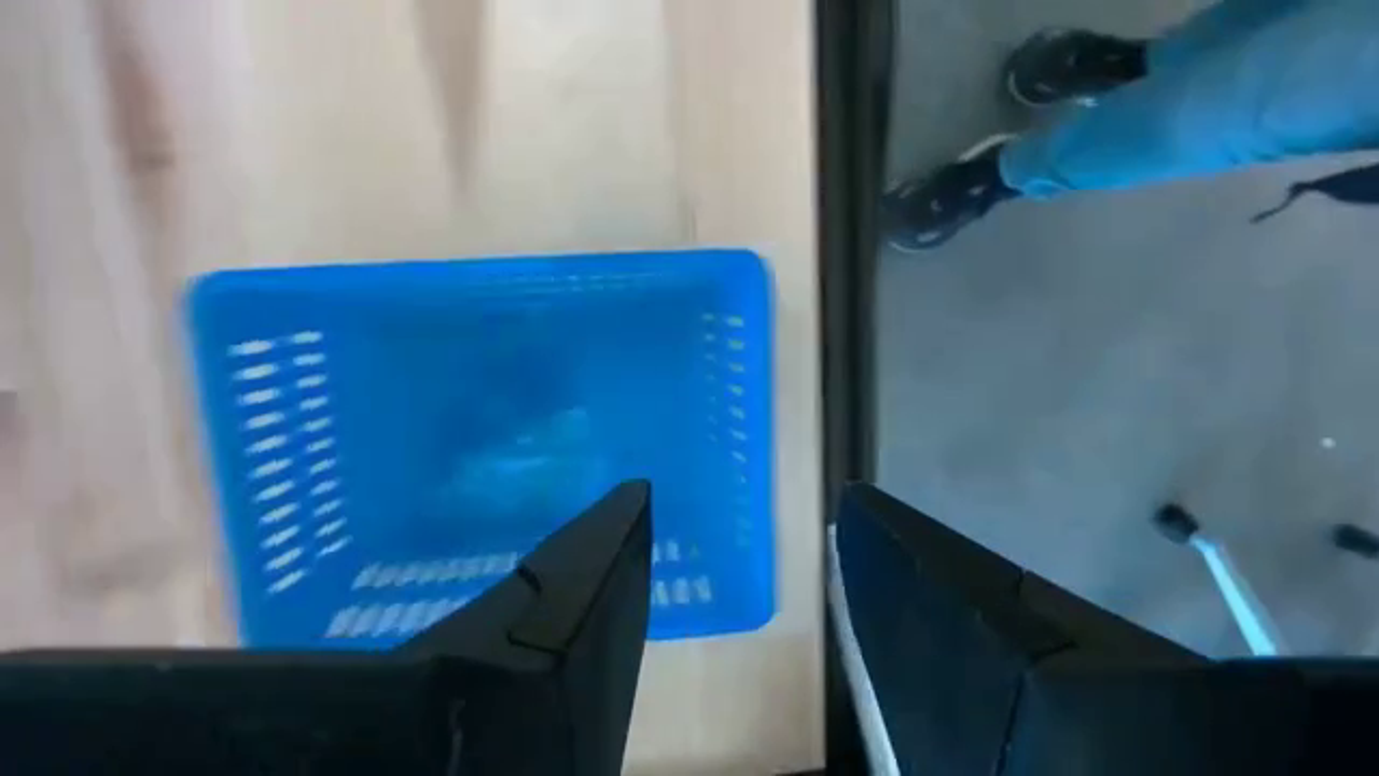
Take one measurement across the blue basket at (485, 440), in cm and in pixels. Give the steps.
True size ~ 15.4 cm
Opposite edges: (209, 464), (773, 441)
Size in the image = sqrt((773 - 209)**2 + (464 - 441)**2) = 564 px
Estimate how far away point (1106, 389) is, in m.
1.040
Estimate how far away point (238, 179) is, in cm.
22.6
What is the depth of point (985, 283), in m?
0.980
